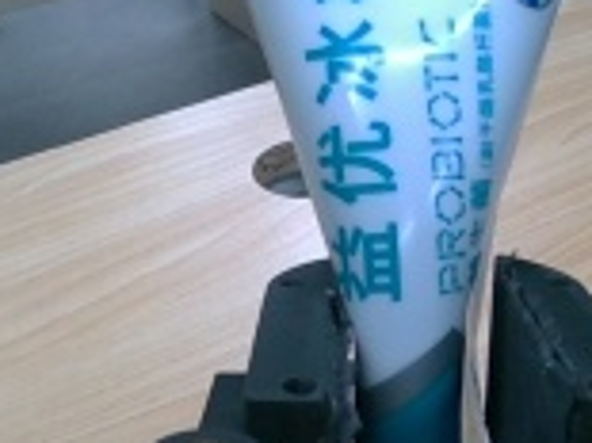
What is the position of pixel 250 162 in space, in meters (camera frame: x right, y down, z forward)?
(-0.020, -0.026, 0.379)

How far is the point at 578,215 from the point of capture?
329mm

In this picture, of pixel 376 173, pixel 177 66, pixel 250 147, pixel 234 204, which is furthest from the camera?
pixel 177 66

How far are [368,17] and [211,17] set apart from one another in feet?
6.64

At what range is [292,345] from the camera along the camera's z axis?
0.09m

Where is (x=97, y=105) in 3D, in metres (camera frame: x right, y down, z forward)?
(-0.399, -0.232, 1.717)

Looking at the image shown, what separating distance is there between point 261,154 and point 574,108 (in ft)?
0.50

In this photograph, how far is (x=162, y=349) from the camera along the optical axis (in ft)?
0.93

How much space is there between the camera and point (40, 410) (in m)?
0.27

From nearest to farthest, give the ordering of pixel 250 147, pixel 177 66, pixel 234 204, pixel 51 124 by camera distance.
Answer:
pixel 234 204 → pixel 250 147 → pixel 51 124 → pixel 177 66

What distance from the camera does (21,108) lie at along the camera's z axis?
172.8 cm

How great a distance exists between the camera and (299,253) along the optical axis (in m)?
0.32

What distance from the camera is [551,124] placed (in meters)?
0.39

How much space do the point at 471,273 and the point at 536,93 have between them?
347 millimetres

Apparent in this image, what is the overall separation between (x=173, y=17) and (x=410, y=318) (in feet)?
6.73

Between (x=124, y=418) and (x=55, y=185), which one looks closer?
(x=124, y=418)

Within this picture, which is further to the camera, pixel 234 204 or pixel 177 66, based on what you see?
pixel 177 66

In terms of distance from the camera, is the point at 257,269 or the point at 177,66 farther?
the point at 177,66

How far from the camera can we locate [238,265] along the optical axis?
319 millimetres

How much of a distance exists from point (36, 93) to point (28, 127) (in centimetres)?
14.8

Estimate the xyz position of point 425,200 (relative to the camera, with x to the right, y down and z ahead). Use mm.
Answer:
(13, -2, 85)

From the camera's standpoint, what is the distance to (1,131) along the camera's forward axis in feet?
5.43

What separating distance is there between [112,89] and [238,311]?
1.54 metres
